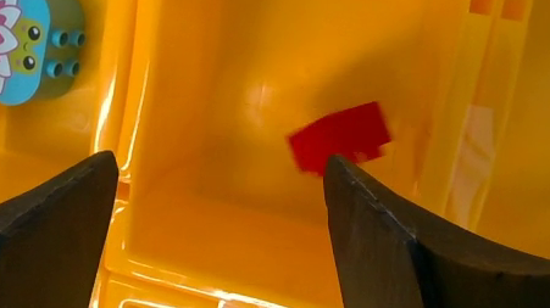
(1) Determine how far the end effector tips are from the red lego near (x=338, y=138). No need to be exact.
Solution: 8 centimetres
(2) How distant is the teal-blue lego near (x=29, y=42) from the gripper fingertips? No need to be exact.
Solution: 14 centimetres
